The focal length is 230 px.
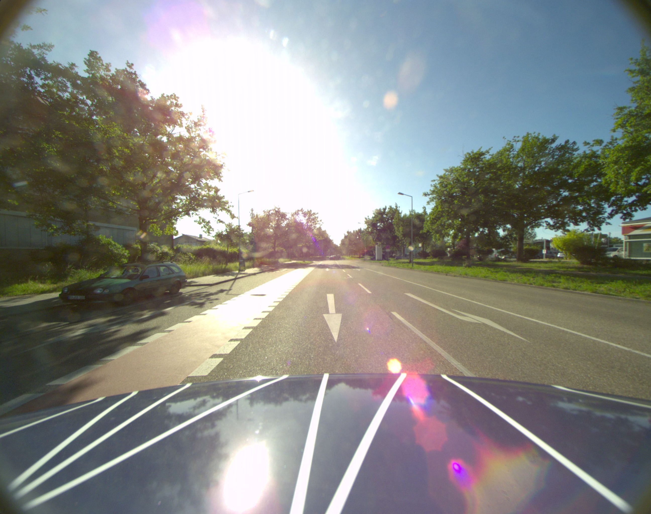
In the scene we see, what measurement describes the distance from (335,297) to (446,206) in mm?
14576

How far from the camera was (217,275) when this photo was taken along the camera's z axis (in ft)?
63.9

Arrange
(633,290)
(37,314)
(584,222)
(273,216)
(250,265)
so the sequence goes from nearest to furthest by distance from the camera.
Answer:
(37,314) → (633,290) → (584,222) → (250,265) → (273,216)

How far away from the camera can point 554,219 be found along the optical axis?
19691 mm

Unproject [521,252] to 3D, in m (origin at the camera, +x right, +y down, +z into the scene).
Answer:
(20.71, -0.77, 24.29)

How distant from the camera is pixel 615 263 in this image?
656 inches

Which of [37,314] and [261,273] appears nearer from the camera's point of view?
[37,314]

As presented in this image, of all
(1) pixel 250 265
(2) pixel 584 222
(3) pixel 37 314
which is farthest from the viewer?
(1) pixel 250 265

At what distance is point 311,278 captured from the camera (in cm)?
1630

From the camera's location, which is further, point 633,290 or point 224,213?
point 224,213

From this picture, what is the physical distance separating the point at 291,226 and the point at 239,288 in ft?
125

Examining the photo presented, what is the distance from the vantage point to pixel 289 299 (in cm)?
875

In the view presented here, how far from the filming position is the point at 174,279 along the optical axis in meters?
10.2

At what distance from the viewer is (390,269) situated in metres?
25.1

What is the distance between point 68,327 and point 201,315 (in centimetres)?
305

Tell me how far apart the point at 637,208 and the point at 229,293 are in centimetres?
2436

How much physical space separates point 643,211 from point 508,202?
905cm

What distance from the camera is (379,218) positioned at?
41163mm

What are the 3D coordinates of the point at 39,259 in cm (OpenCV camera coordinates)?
(-1818, 1, 1445)

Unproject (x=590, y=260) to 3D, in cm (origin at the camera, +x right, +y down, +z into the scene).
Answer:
(2174, 9, 1884)

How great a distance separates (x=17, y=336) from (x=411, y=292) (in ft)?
38.5

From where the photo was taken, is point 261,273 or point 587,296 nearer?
point 587,296

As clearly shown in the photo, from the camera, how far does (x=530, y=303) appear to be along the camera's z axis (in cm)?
790
